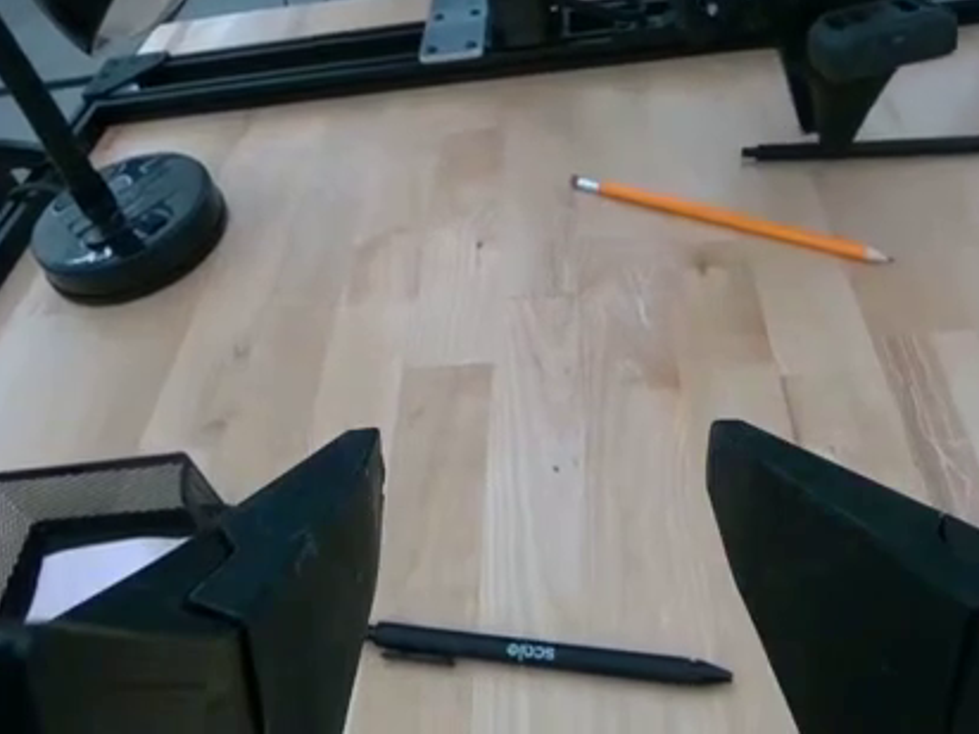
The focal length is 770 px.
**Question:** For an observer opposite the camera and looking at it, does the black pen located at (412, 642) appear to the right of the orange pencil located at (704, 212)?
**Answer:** yes

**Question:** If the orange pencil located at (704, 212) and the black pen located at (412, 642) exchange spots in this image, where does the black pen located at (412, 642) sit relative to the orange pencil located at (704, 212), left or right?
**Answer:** right

